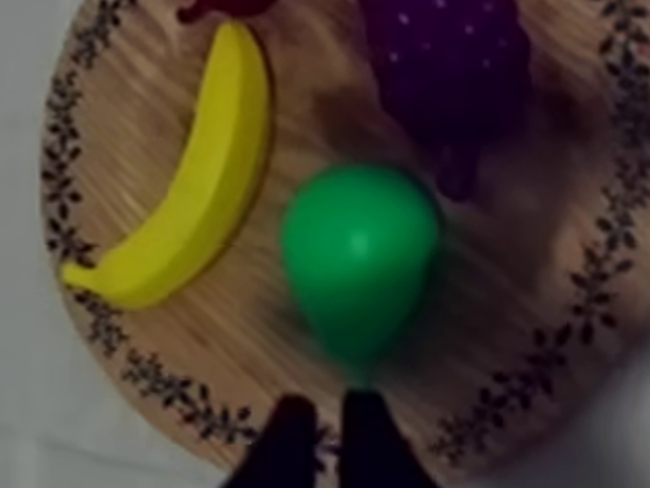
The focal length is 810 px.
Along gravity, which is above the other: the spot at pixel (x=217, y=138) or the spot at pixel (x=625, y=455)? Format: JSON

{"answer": "spot at pixel (x=217, y=138)"}

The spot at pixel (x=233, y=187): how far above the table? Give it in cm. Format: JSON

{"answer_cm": 2.7}

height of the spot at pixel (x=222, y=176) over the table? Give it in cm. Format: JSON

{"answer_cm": 3.4}

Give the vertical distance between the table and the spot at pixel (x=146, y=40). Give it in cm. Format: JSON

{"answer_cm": 0.0}

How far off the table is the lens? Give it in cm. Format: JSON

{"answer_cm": 33.4}

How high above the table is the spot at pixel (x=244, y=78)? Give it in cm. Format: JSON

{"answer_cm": 2.7}

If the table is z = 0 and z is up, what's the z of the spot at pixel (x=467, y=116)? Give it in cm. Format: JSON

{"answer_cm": 4.0}

